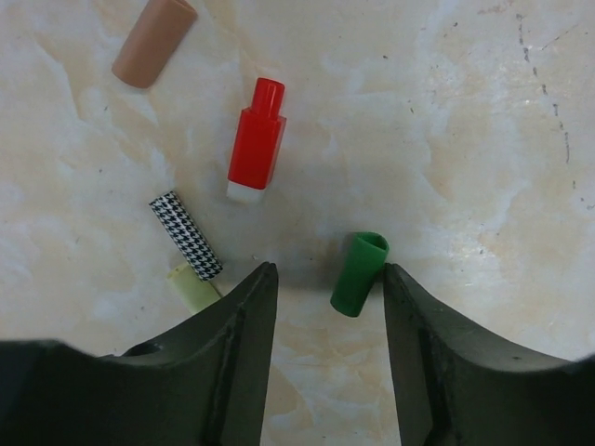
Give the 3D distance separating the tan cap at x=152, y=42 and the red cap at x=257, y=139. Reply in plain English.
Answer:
The tan cap at x=152, y=42 and the red cap at x=257, y=139 are 0.043 m apart.
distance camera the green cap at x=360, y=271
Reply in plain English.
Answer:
The camera sees the green cap at x=360, y=271 at a depth of 0.140 m.
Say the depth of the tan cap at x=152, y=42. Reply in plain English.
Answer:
The scene depth at the tan cap at x=152, y=42 is 0.125 m.
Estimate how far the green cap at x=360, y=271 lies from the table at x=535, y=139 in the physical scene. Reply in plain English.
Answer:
The vector from the table at x=535, y=139 to the green cap at x=360, y=271 has a length of 0.072 m.
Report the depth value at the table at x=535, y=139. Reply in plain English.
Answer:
The scene depth at the table at x=535, y=139 is 0.123 m.
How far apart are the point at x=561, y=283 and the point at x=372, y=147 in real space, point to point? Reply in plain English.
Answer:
Measured point to point, the point at x=561, y=283 and the point at x=372, y=147 are 0.086 m apart.
